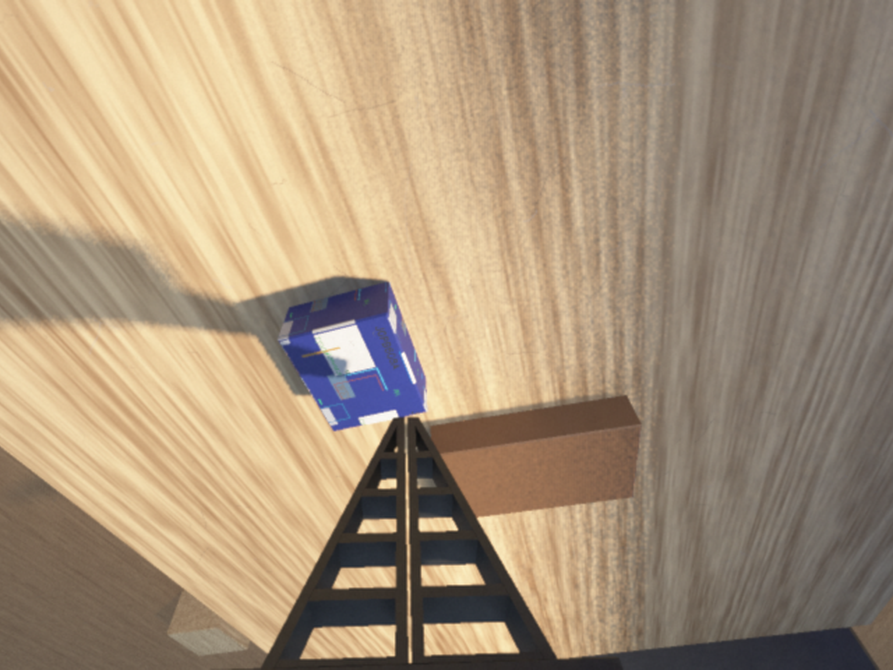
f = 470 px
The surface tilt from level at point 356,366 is 0 degrees.
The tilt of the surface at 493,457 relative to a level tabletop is 0 degrees.
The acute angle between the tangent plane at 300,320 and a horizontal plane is 90 degrees.
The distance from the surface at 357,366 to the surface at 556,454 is 11.5 centimeters.
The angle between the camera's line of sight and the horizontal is 52 degrees.
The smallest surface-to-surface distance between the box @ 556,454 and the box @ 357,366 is 3.5 centimeters.
